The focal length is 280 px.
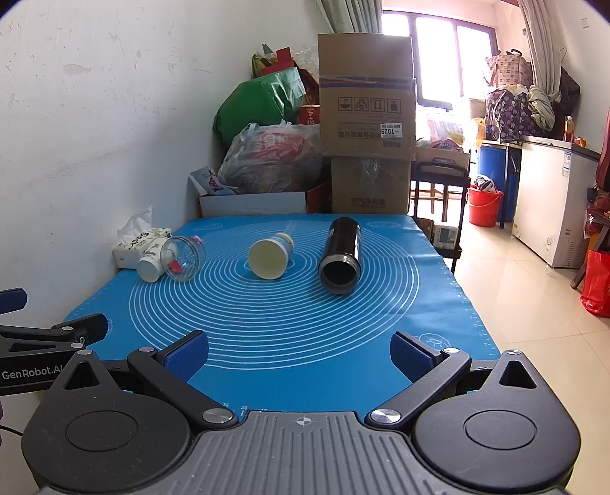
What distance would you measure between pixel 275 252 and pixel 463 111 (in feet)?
9.296

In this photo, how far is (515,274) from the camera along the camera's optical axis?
1.352 metres

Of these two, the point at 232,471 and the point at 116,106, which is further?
the point at 116,106

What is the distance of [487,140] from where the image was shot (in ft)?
6.372

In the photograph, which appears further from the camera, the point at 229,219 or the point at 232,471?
the point at 229,219

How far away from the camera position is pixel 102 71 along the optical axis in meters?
0.396

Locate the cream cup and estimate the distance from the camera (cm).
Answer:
[269, 256], 47.1 cm

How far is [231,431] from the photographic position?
5.1 centimetres

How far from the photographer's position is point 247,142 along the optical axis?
2.915 feet

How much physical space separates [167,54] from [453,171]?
3.169ft

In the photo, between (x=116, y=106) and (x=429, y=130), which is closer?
(x=116, y=106)

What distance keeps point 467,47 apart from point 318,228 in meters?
3.297

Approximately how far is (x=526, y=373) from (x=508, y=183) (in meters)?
2.616

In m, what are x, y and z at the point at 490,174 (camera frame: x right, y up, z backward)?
(1.623, 0.811, -2.026)

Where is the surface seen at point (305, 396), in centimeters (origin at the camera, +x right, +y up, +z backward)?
(0.0, -12.7, -26.0)

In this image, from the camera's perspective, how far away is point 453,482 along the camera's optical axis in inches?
1.38

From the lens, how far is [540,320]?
95.9cm

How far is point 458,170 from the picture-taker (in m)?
0.780
